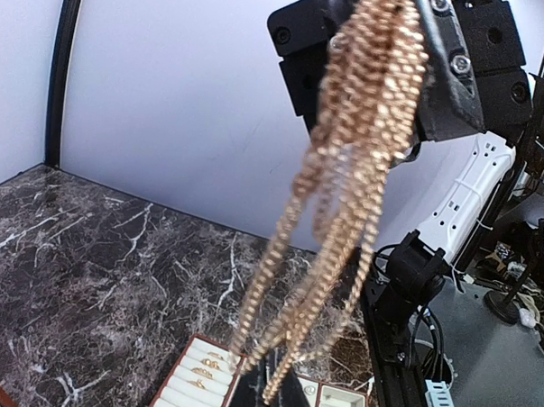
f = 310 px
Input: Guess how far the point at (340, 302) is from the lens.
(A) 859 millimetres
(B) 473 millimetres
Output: B
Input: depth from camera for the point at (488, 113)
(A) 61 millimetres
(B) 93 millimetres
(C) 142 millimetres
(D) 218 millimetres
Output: B
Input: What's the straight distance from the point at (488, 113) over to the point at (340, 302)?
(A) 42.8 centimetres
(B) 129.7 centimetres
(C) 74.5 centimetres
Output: A
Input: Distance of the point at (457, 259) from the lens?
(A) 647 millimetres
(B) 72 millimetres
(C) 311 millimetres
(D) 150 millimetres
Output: A
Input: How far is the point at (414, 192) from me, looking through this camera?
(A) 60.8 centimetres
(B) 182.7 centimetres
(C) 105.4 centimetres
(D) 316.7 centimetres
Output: A
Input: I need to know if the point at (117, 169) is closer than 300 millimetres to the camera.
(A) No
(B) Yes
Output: A
